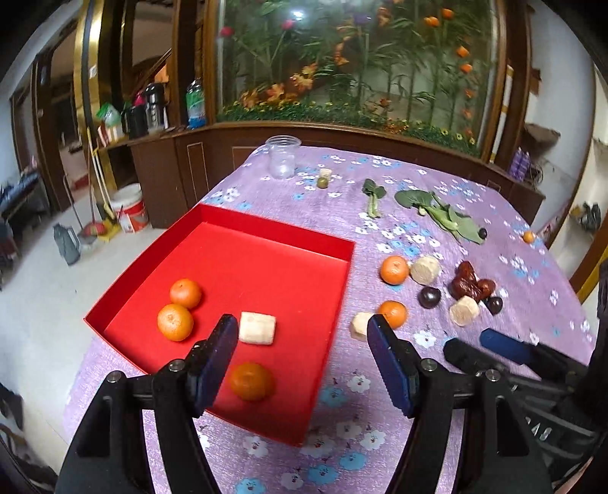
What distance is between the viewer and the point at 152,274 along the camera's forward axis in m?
0.25

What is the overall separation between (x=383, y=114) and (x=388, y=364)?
4.750 feet

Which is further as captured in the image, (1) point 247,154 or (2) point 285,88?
(1) point 247,154

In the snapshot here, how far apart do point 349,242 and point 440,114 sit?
56.05 inches

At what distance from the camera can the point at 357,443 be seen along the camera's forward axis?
0.459ft

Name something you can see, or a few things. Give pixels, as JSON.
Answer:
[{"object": "red tray", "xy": [340, 287]}]

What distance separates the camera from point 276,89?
109.1 centimetres

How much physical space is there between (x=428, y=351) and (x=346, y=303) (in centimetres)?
10.8

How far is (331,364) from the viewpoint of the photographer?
0.20 metres

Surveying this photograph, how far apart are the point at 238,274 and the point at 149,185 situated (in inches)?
61.60

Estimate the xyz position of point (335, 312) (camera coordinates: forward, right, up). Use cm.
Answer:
(24.0, 3.4, -5.9)

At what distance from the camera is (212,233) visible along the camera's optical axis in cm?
31.9

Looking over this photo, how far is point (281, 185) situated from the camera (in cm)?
47.6

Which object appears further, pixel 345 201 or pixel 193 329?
pixel 345 201

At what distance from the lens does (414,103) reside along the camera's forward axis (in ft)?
3.52

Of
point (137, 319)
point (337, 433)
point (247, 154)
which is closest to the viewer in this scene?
point (337, 433)

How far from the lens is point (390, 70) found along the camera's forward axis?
95.9cm

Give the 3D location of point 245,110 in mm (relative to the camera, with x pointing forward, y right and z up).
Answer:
(1194, -354, 884)
